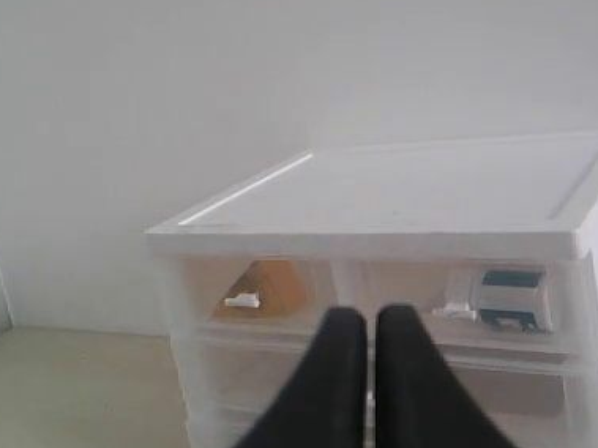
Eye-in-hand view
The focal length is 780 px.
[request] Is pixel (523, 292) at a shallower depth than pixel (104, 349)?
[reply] yes
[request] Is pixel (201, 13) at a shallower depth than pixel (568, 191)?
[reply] no
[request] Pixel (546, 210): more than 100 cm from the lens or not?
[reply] no
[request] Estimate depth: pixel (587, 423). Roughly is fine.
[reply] around 49 cm
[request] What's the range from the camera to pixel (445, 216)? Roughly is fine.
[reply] around 53 cm
